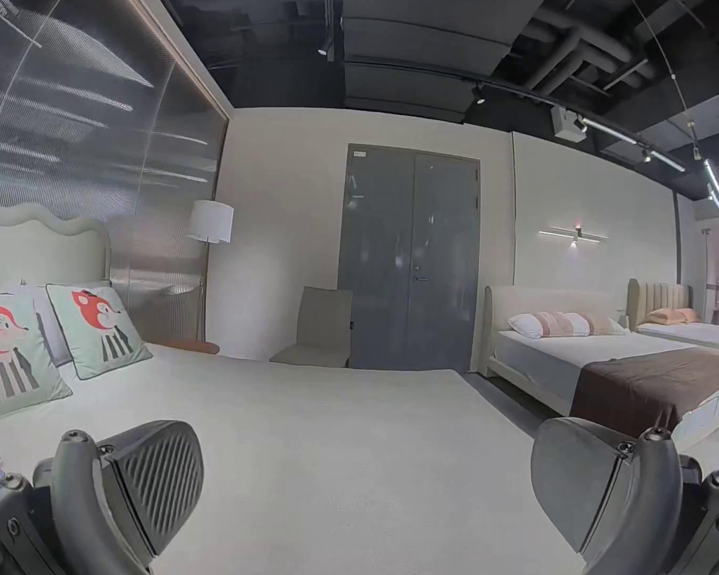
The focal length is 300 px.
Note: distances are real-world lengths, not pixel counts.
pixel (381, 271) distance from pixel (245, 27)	3.3 metres
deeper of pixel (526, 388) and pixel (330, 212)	pixel (330, 212)
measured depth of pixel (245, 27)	2.4 metres
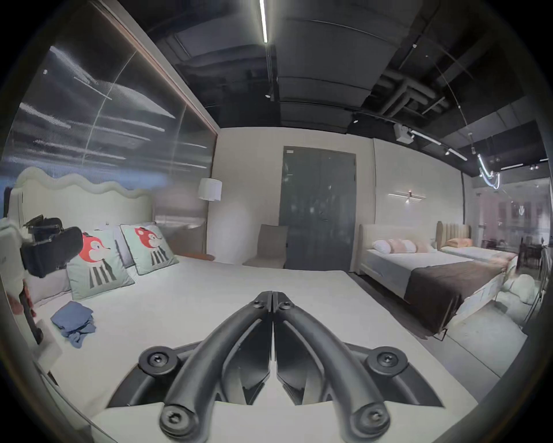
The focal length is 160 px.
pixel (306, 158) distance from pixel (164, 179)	2.4 metres
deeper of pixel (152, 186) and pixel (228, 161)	pixel (228, 161)
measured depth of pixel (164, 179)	1.7 metres
